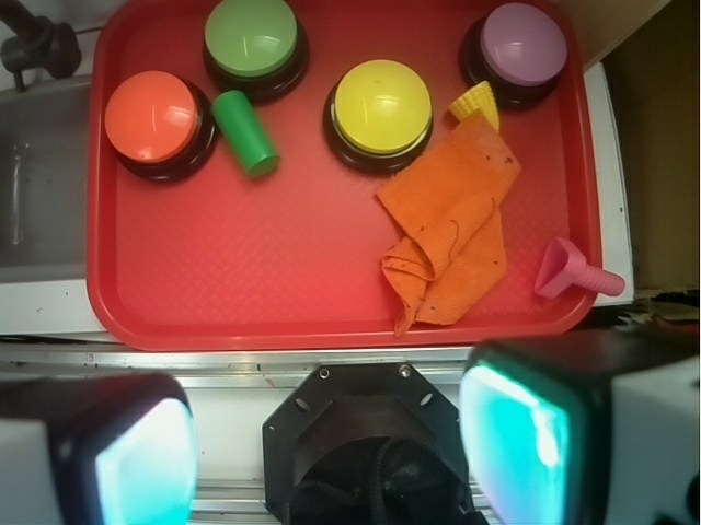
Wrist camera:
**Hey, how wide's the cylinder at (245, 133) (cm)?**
2.9 cm or so.

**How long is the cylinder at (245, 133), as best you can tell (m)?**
Maybe 0.066 m.

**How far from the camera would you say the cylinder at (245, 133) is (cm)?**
26.1 cm.

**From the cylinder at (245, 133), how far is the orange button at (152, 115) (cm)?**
7.1 cm

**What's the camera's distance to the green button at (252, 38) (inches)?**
About 10.2 in from the camera.

